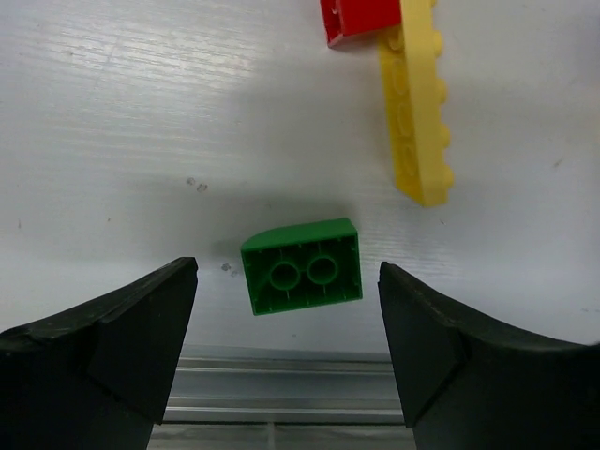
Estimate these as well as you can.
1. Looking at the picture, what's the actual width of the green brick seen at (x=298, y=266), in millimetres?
48 millimetres
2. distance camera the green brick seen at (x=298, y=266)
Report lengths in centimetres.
15.4 centimetres
